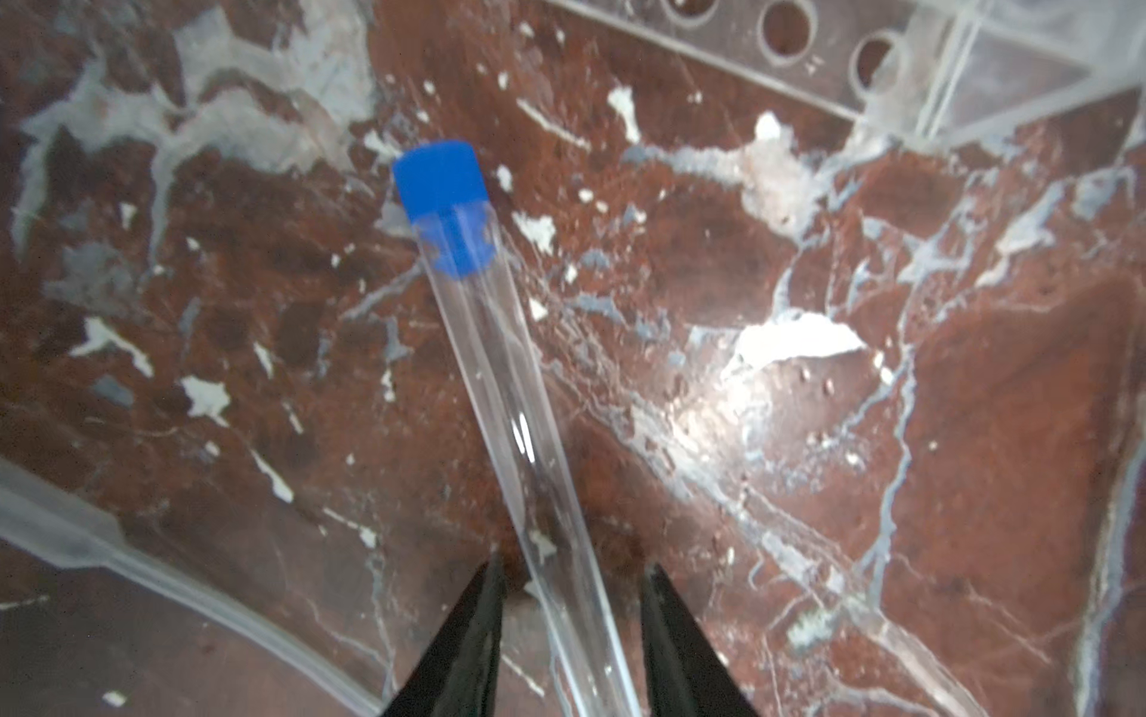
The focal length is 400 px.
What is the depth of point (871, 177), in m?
0.084
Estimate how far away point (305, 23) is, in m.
0.078
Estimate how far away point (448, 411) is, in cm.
9.1
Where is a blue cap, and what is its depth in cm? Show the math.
Position in the image: (439, 180)
Opposite edges: (411, 221), (487, 196)
Span in pixels = √((487 − 411)² + (221 − 196)²) = 80 px
Real span ≈ 1.5 cm
Depth = focal length × real span ÷ span in pixels = 400 × 1.5 ÷ 80 = 7.5 cm
